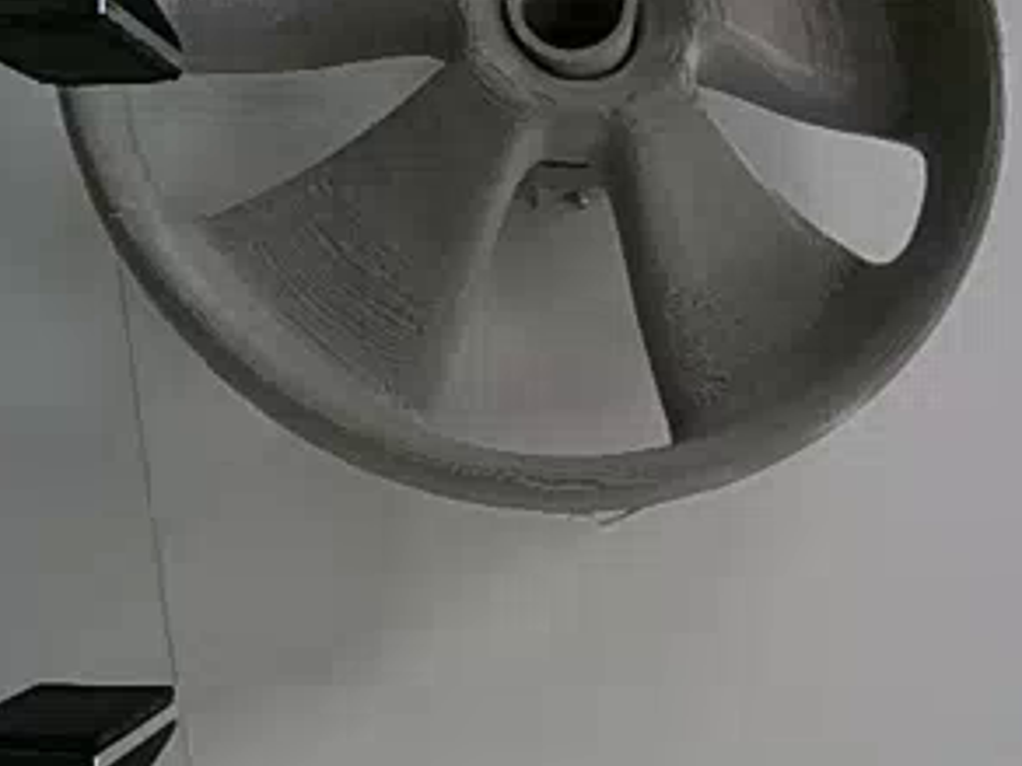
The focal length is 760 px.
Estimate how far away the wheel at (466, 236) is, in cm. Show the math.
True size ≈ 24.3 cm
Edges: (113, 236), (978, 236)
Apparent size = 978 − 113 = 865 px
Distance = focal length × true size ÷ apparent size = 760 × 24.3 ÷ 865 = 21.4 cm
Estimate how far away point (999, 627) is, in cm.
30.7
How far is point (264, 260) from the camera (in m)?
0.216
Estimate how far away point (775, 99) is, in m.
0.254
